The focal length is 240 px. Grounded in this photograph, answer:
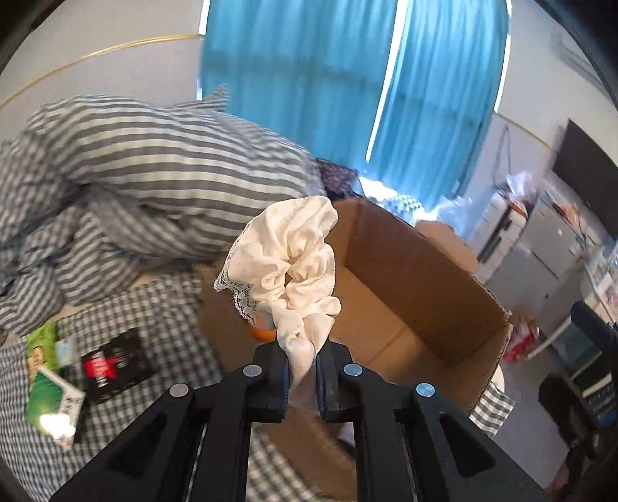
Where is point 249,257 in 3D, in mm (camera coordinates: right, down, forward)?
(-22, -3, 101)

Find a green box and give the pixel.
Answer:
(50, 402)

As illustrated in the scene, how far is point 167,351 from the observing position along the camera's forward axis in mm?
293

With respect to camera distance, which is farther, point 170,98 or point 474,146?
point 474,146

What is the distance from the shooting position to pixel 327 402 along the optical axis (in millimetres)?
66

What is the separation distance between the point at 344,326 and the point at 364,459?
1.049 feet

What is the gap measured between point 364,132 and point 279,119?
0.879m

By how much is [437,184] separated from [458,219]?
51.0 cm

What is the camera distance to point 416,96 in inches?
56.61

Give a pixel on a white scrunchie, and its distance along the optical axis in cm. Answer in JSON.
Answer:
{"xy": [288, 266], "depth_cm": 10.0}

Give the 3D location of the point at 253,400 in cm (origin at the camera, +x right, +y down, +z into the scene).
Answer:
(-1.5, 4.3, 6.6)

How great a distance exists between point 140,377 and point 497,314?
0.471m

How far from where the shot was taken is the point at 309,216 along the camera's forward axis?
0.358 ft

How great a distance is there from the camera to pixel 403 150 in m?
1.799

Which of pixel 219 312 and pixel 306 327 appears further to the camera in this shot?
pixel 219 312

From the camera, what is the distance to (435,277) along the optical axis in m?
0.285

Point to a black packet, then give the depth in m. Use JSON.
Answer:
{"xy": [112, 365], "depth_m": 0.237}

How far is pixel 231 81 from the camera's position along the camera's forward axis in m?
0.968

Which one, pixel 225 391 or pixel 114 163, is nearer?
pixel 225 391

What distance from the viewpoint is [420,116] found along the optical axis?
1522mm
